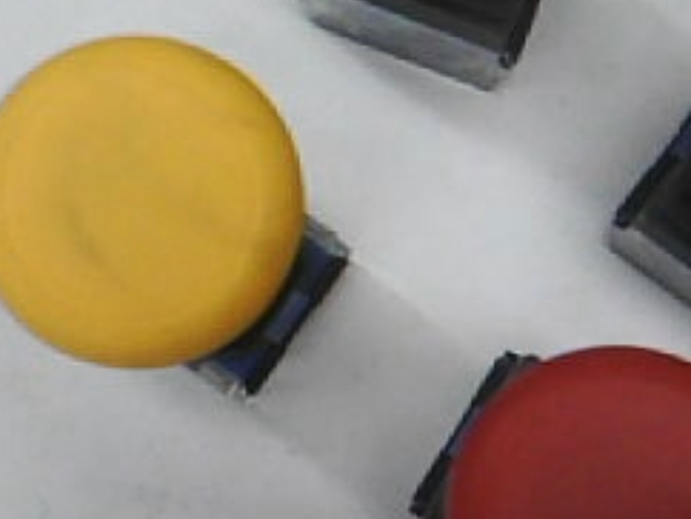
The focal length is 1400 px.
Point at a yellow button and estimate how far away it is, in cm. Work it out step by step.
Position in the image: (135, 201)
Edge pixels: (137, 38), (137, 366)
Size in the image = 366 - 38 = 328 px
Physical size ≈ 3.7 cm
Depth = focal length * physical size / size in the image = 1400 * 3.7 / 328 = 15.8 cm
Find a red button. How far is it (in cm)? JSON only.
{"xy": [618, 514], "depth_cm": 15.4}
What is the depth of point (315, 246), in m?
0.210
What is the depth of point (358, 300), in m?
0.231
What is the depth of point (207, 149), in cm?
15.7
